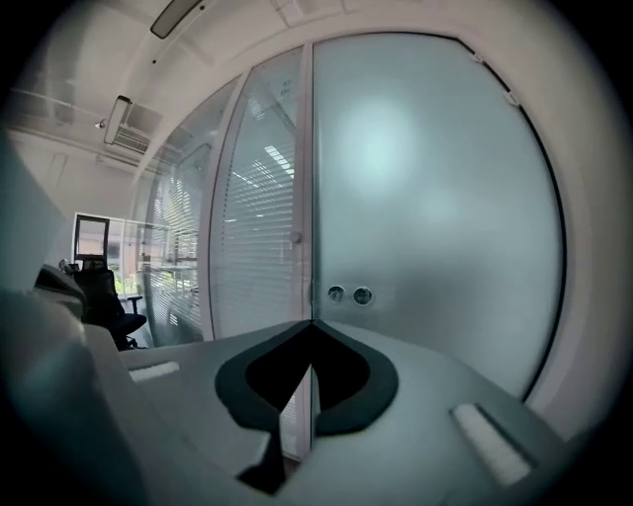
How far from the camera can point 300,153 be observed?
14.21 inches

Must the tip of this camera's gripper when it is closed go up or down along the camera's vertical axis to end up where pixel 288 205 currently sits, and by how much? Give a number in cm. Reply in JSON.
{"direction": "up", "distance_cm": 16.0}

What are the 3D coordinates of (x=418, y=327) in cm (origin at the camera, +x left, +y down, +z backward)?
(-23.0, 17.9, -26.9)

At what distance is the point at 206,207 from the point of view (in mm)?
484

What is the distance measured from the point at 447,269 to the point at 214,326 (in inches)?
28.98

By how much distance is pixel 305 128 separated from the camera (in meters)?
0.358

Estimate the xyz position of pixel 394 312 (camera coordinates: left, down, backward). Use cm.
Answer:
(-17.4, 14.5, -29.1)

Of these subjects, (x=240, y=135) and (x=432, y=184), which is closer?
(x=432, y=184)

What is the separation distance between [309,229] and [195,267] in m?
0.502

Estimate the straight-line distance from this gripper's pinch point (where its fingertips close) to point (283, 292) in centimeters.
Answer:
27.9

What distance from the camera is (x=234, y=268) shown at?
1.422 feet

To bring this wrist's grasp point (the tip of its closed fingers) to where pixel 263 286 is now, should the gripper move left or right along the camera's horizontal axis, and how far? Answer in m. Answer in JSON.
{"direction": "left", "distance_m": 0.134}

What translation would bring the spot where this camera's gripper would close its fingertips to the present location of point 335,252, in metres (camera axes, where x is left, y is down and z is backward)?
(-0.055, -0.040, -0.236)

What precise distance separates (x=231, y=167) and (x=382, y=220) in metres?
0.521

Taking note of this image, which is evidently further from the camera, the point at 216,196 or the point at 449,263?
the point at 216,196

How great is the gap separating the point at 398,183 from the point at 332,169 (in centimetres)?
16.1

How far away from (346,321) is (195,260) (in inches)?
23.15

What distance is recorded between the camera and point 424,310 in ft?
0.878

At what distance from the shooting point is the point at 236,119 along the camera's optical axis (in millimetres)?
477

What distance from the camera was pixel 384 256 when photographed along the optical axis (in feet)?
1.001

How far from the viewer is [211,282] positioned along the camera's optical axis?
0.470 meters

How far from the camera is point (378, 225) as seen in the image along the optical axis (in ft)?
1.024

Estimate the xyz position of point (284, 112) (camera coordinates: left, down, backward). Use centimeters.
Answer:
(10.1, -44.6, -38.9)

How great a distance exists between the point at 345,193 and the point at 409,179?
0.502 ft

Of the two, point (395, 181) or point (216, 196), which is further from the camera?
point (216, 196)
